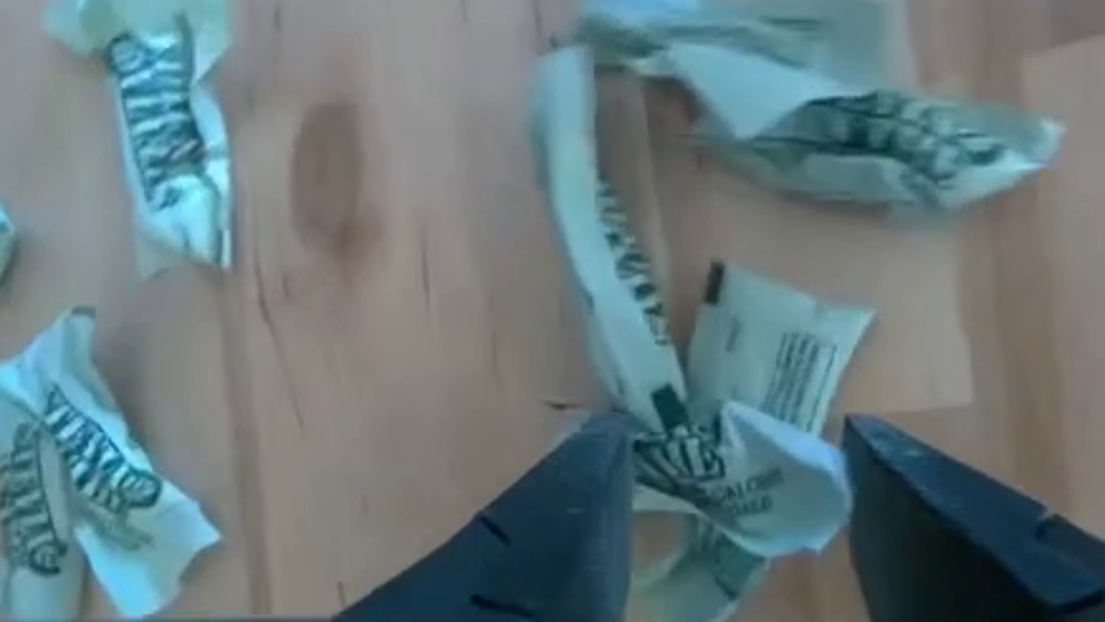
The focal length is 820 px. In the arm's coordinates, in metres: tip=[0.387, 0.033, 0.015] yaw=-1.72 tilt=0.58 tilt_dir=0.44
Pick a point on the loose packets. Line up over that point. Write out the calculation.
Loose packets: pixel (716, 466)
Going straight down, the gripper lands at: (740, 442)
Error right in the image ≈ -0.004 m
Error up in the image ≈ -0.004 m
Image right, in the arm's axes = (cos(yaw), sin(yaw)) = (cos(-1.72), sin(-1.72)) = (-0.149, -0.989)
Image up, in the arm's axes = (-sin(yaw), cos(yaw)) = (0.989, -0.149)
Move = error right × image right + error up × image up = -0.004 × (-0.149, -0.989) + (-0.004) × (0.989, -0.149) = (-0.003, 0.005) m
New position = tip + move = (0.387, 0.033) + (-0.003, 0.005) = (0.384, 0.038) m
Distance to move = √((-0.003)² + 0.005²) = 0.006 m
Already lined up (within 0.02 m)? 0.006 < 0.02, so yes
